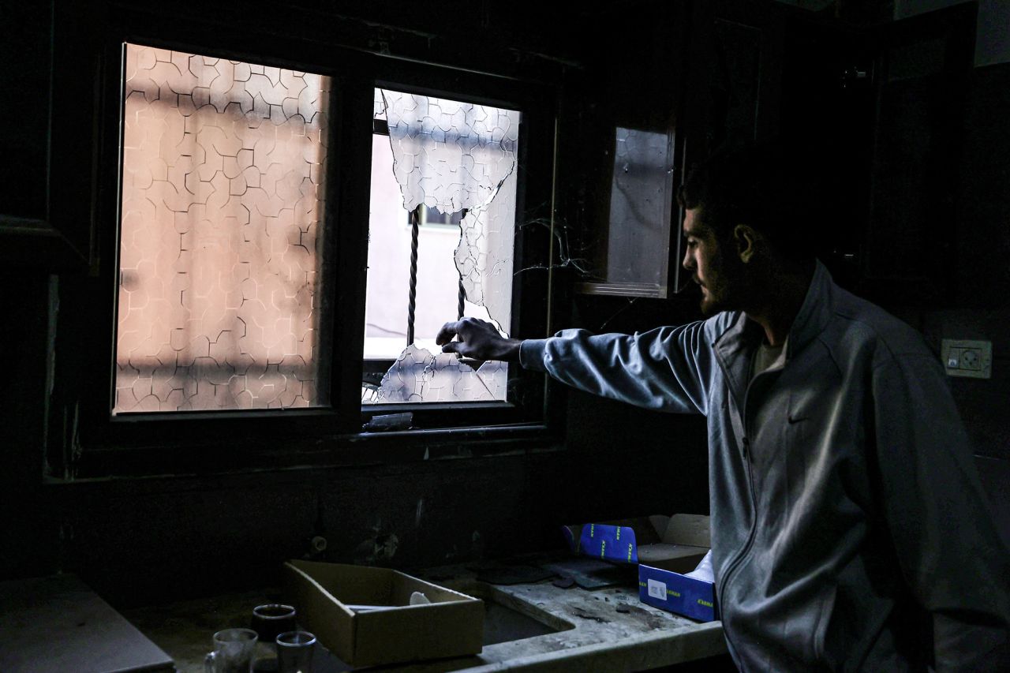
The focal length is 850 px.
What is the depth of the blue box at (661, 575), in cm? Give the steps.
Edge pixels: (562, 531), (709, 531)
True size ≈ 34.6 cm
Size in pixels = 709 − 562 = 147 px
Distance = focal length × true size / size in pixels = 850 × 34.6 / 147 = 200.1 cm
